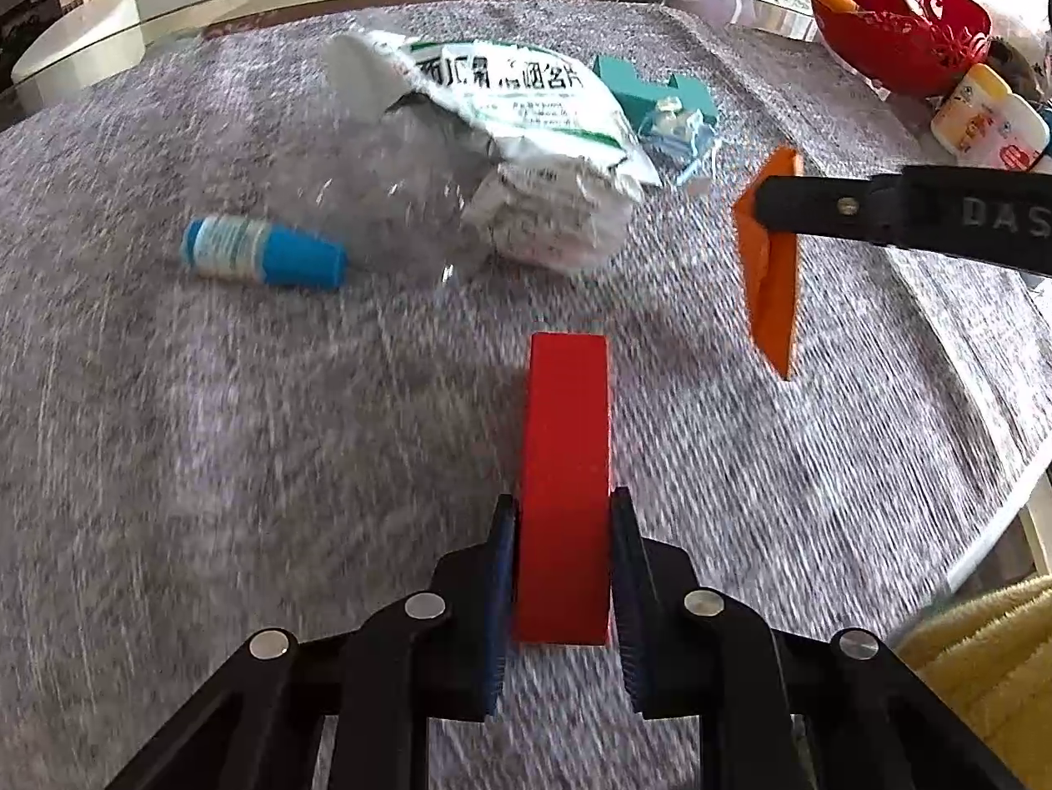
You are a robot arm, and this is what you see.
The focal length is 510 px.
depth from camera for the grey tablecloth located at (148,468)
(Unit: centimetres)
10.8 centimetres
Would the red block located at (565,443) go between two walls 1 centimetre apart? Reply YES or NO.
NO
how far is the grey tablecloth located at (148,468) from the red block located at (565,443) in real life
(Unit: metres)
0.119 metres
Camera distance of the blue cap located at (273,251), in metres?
0.134 metres
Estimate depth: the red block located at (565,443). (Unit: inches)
4.6 inches
